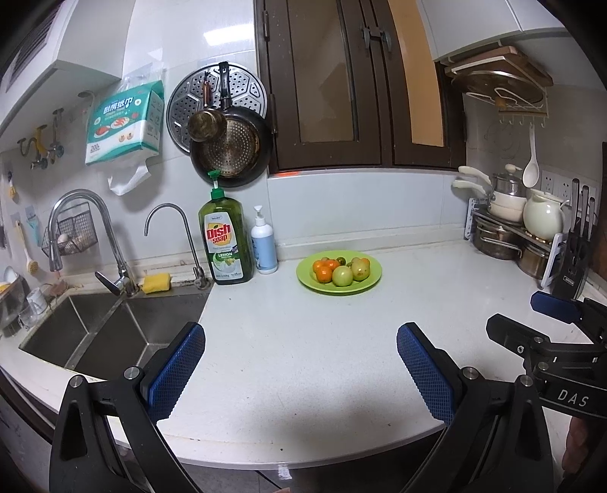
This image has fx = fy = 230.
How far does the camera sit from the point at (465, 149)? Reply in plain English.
I'd estimate 0.684 m.

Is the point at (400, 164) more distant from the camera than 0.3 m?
yep

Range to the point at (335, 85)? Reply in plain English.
That's 0.591 m.

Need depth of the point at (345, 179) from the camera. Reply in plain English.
It's 0.645 m away.

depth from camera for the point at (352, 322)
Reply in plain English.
Close to 0.437 m.

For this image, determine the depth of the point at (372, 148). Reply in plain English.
Its depth is about 0.674 m.

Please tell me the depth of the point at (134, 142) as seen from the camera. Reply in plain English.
The camera is 0.419 m from the point at (134, 142).

